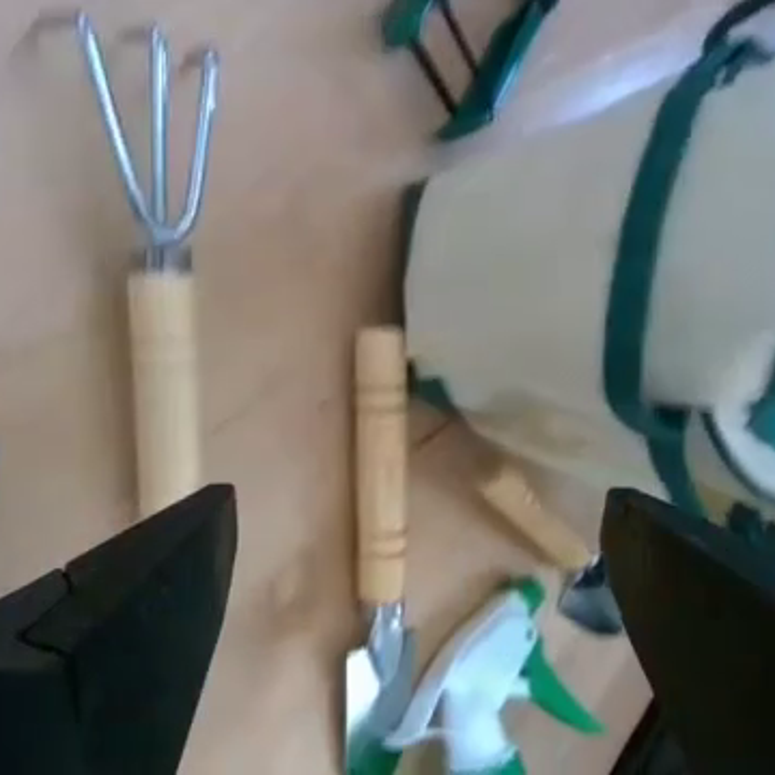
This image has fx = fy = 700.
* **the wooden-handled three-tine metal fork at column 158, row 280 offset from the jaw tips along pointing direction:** 8cm
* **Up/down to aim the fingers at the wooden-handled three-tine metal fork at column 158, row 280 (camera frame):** Up
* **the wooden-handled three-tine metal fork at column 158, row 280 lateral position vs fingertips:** Left: 6cm
